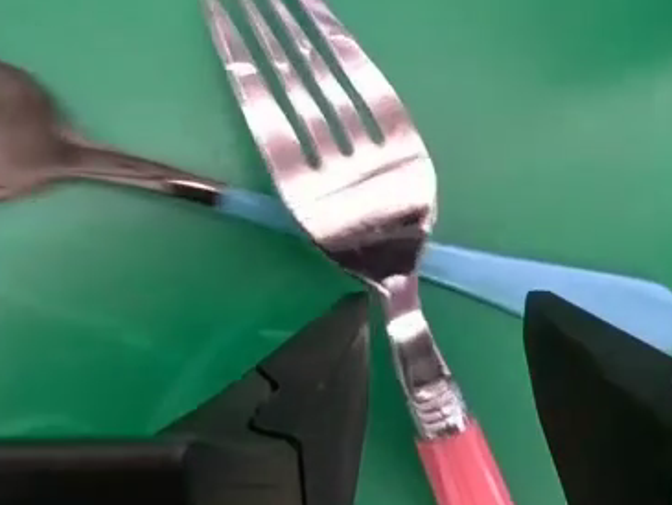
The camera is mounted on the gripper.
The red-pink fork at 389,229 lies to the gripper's left.
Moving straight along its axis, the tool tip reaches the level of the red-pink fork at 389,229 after 1cm.
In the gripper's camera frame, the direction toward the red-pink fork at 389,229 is up.
